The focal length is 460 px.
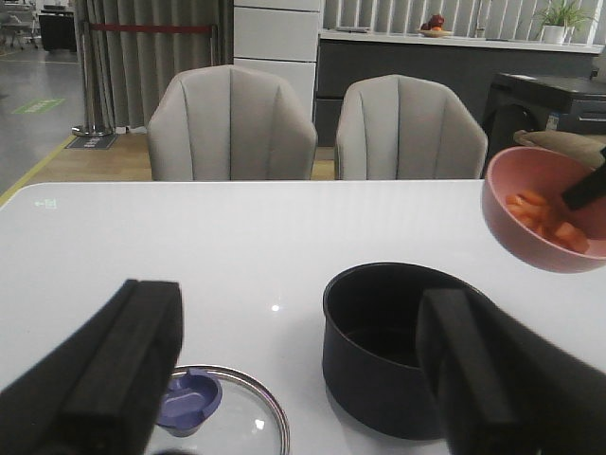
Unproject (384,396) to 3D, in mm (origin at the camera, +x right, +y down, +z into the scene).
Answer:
(67, 158, 388)

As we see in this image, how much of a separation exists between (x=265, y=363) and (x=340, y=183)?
1.878 feet

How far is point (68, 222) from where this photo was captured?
0.754m

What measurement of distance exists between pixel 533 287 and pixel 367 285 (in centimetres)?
29.3

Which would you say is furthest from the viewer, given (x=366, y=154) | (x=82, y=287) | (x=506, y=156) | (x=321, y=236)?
(x=366, y=154)

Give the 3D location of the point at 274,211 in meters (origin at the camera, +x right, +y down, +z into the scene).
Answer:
(-0.054, 0.010, 0.847)

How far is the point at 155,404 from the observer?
0.305 ft

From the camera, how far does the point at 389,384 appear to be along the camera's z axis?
1.244ft

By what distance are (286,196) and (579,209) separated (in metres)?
0.568

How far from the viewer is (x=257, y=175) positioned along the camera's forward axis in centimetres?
144.2

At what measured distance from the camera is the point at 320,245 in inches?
29.01

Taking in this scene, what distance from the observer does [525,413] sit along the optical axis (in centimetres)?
7.9

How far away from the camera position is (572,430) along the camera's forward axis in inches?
2.69

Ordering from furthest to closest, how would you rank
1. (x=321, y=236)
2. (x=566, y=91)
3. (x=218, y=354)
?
(x=566, y=91), (x=321, y=236), (x=218, y=354)

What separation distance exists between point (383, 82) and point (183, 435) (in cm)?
129.4

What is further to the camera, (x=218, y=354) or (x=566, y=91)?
(x=566, y=91)

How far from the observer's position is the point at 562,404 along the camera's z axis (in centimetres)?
7.1

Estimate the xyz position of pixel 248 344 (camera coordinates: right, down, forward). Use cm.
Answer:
(-6.1, 15.1, 51.1)

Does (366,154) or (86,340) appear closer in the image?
(86,340)

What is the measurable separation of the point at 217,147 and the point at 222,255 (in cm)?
78.4

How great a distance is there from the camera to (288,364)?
1.596 feet

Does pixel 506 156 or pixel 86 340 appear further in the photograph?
pixel 506 156

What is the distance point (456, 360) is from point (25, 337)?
538 millimetres
